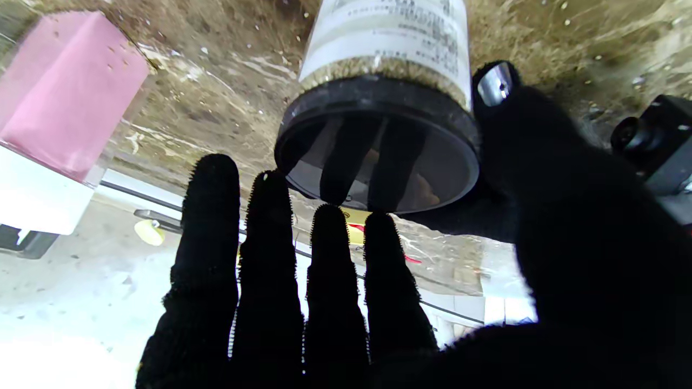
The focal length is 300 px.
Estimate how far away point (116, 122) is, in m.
0.201
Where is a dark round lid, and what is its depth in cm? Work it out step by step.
Position in the image: (378, 138)
Endpoints: (281, 127), (477, 162)
Span in pixels = sqrt((477 - 281)**2 + (162 - 127)**2) = 199 px
True span ~ 6.2 cm
Depth = focal length * true span / span in pixels = 300 * 6.2 / 199 = 9.3 cm
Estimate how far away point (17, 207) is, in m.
0.157
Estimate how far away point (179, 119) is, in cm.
28.9
